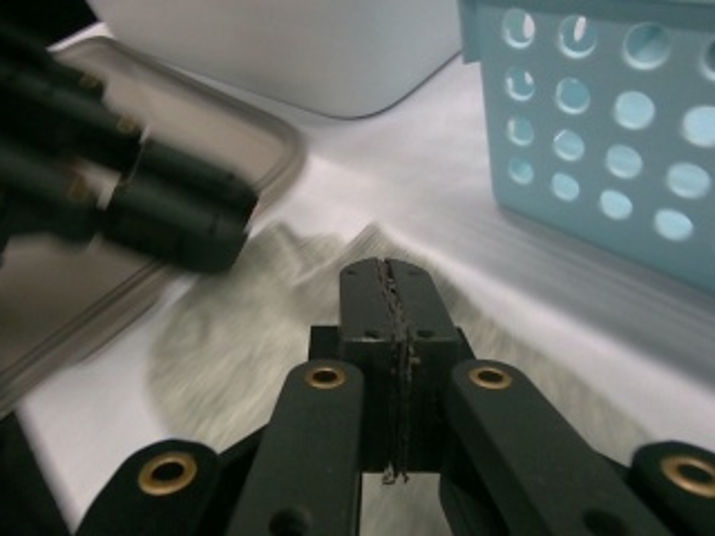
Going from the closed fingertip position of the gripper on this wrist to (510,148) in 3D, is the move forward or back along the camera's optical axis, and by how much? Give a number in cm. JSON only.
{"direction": "forward", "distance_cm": 3.9}

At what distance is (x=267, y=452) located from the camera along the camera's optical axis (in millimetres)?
56

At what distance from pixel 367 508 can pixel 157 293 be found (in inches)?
4.97

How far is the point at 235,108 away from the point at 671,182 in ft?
0.69

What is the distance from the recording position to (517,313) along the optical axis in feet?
0.49

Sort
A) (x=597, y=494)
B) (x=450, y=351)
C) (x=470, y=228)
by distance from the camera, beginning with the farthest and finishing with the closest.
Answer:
(x=470, y=228), (x=450, y=351), (x=597, y=494)

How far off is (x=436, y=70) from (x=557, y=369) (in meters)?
0.17

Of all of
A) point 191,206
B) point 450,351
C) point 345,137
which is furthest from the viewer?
point 345,137

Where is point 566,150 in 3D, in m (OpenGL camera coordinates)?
(0.058, 0.033, -0.137)

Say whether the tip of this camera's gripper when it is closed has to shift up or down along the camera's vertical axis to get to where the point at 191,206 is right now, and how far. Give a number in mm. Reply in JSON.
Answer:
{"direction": "up", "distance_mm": 25}

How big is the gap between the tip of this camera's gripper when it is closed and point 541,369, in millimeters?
55

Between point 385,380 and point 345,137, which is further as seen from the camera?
point 345,137

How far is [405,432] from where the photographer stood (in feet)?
0.27

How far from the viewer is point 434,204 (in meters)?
0.19

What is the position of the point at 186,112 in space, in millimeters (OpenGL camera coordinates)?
(-99, 90, -277)

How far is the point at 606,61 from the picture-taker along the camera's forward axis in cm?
11.1

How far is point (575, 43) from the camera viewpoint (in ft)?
0.37

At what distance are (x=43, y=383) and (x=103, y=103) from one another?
10.3 centimetres

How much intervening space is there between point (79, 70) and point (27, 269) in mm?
103

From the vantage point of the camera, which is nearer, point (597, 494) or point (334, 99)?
point (597, 494)

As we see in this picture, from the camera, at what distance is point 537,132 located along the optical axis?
14.0cm

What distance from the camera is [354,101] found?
22.7cm

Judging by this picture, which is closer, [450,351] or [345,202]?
[450,351]

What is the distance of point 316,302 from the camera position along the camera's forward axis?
166 millimetres

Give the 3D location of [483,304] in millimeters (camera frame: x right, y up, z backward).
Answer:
(39, -11, -153)

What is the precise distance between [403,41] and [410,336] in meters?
0.17

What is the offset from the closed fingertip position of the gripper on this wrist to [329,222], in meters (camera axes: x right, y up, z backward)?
(-0.016, 0.025, -0.081)
